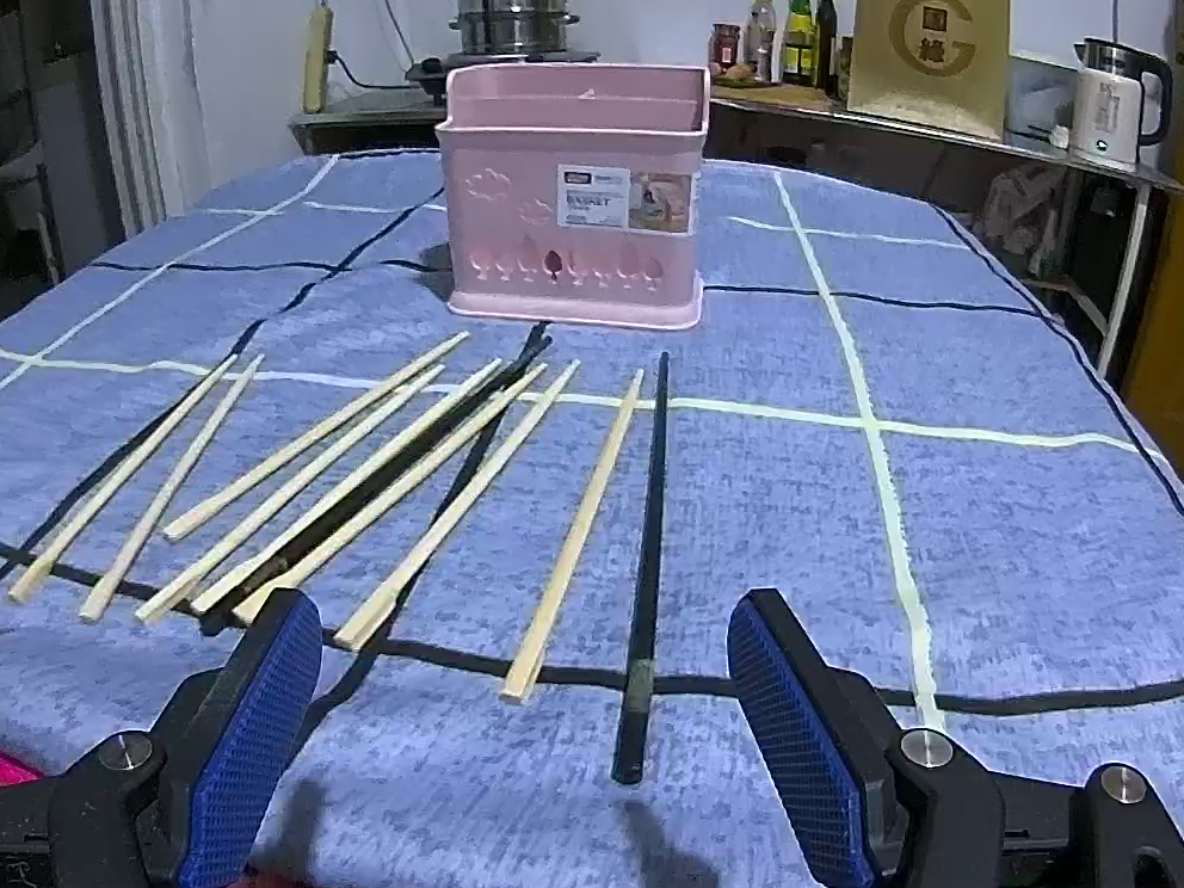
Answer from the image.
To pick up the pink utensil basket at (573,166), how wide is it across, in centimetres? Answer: roughly 13.7 cm
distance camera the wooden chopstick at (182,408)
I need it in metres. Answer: roughly 0.343 m
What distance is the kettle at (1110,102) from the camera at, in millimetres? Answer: roughly 906 mm
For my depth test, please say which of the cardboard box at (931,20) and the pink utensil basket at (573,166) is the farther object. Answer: the cardboard box
